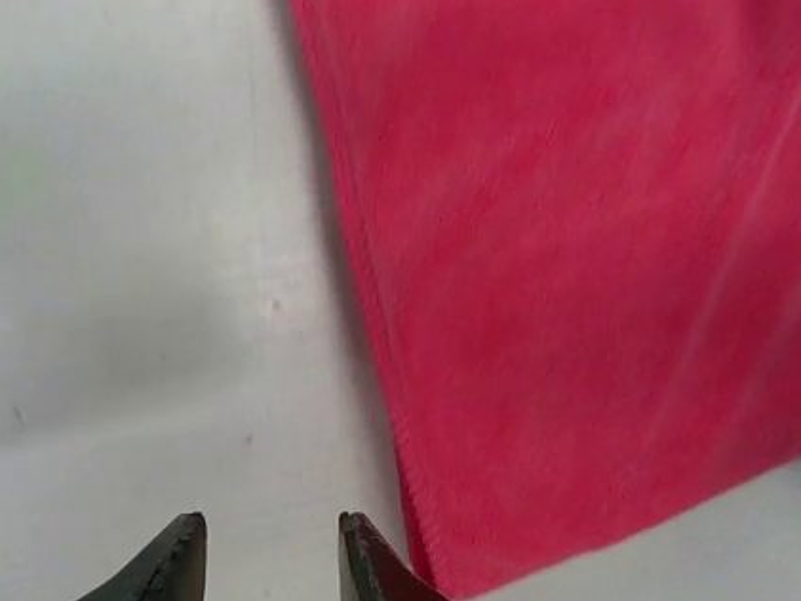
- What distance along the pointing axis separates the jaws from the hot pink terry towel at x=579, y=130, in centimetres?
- 10.6 centimetres
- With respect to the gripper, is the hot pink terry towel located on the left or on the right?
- Right
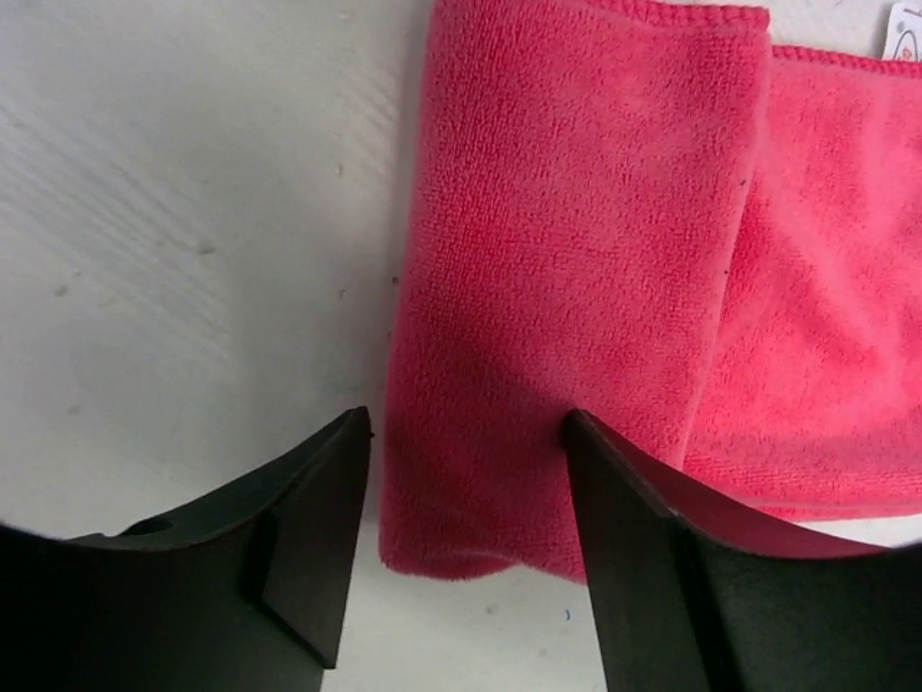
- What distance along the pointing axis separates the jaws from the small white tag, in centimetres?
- 10.2 centimetres
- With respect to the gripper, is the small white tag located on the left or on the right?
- Right
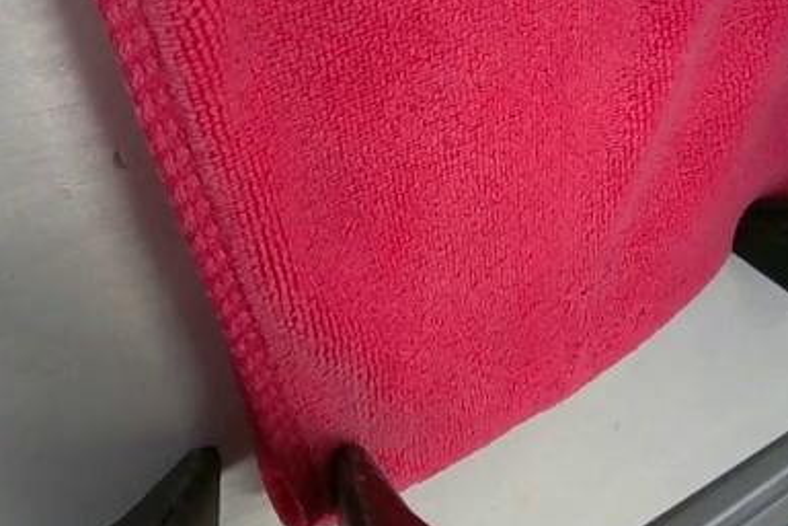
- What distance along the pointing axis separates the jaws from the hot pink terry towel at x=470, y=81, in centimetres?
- 3.5 centimetres
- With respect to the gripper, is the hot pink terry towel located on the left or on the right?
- Right
